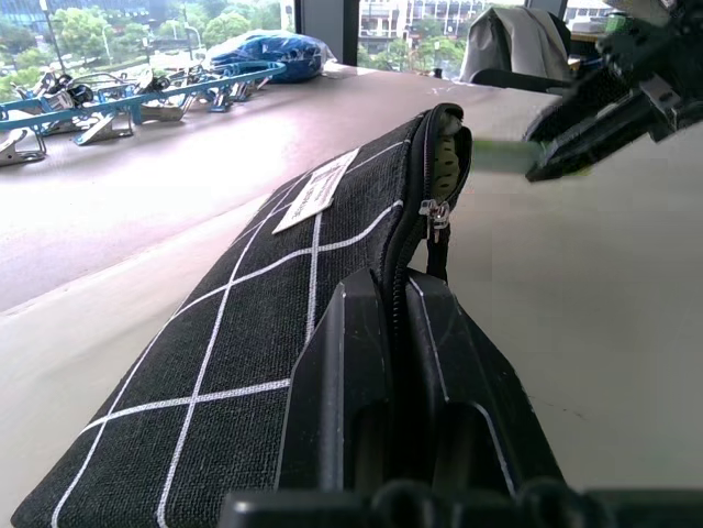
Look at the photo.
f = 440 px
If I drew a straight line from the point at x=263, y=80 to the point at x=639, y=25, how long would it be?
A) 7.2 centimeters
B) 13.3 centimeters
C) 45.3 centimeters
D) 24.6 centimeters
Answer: C) 45.3 centimeters
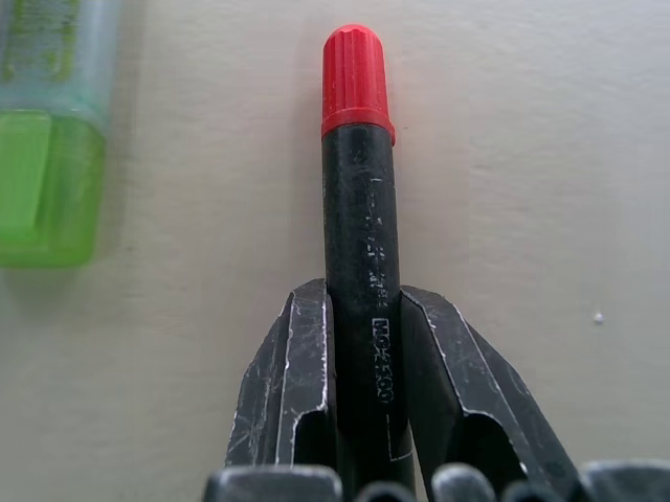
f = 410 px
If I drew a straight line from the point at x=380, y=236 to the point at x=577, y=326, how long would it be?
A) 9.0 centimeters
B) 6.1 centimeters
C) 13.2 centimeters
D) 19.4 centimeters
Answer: B) 6.1 centimeters
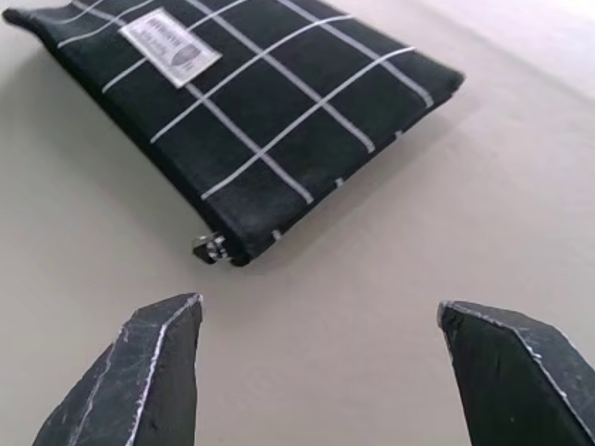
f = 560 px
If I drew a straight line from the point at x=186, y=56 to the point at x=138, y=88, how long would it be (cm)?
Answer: 2.6 centimeters
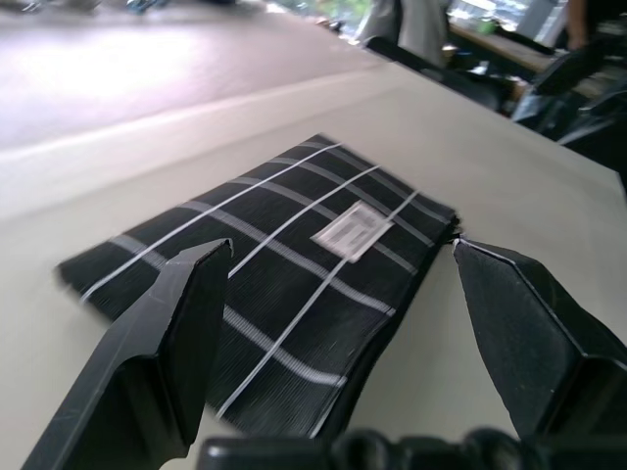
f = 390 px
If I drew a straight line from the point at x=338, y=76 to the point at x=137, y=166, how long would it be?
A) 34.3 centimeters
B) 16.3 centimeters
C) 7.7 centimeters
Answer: A) 34.3 centimeters
